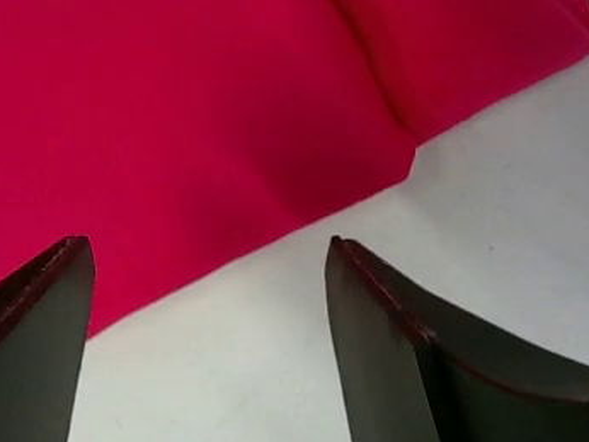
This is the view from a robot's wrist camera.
[request] Quick one: the spot at pixel (120, 376) nearer the lens than the spot at pixel (148, 264)?
A: Yes B: No
[reply] B: No
[request] Which has the larger distance to the camera, the spot at pixel (581, 335) or the spot at pixel (317, 22)?
A: the spot at pixel (317, 22) B: the spot at pixel (581, 335)
[reply] B: the spot at pixel (581, 335)
[request] I wonder if the spot at pixel (496, 398) is further away from the camera than the spot at pixel (443, 235).
A: Yes B: No
[reply] B: No
[request] How far is it from the spot at pixel (317, 22) over to the spot at pixel (40, 277)?
A: 10.8 centimeters B: 6.6 centimeters C: 29.1 centimeters D: 17.7 centimeters
[reply] A: 10.8 centimeters
